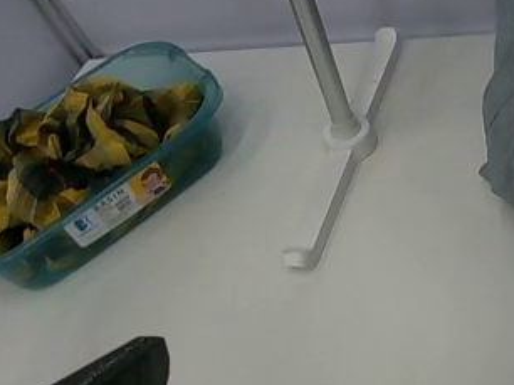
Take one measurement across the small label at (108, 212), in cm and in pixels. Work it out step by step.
Actual size ≈ 12.4 cm
Edges: (73, 238), (164, 174)
Apparent size = √((164 − 73)² + (238 − 174)²) = 111 px
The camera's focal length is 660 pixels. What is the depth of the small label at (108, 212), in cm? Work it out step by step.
Distance = focal length × actual size / apparent size = 660 × 12.4 / 111 = 73.7 cm
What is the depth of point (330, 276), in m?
0.653
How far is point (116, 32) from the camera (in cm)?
106.4
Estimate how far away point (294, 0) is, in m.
0.606
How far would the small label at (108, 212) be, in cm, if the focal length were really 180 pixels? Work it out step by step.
Distance = focal length × actual size / apparent size = 180 × 12.4 / 111 = 20.1 cm
